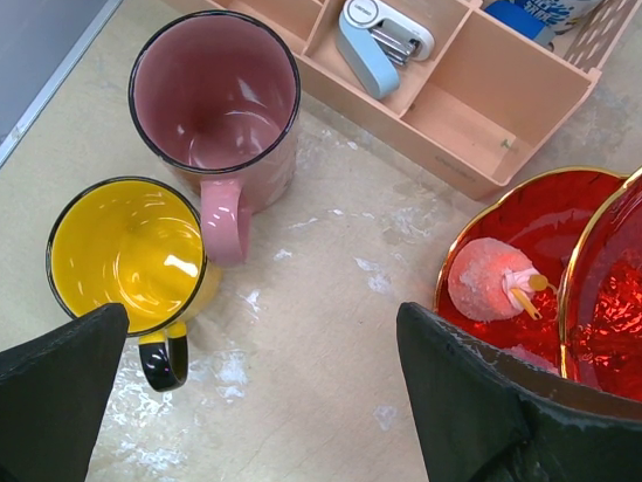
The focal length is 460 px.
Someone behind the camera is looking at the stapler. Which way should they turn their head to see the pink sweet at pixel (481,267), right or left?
right
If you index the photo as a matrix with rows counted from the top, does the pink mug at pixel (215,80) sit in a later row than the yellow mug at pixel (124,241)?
no
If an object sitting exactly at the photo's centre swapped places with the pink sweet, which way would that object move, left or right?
right
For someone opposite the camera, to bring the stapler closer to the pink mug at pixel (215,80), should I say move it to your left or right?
right
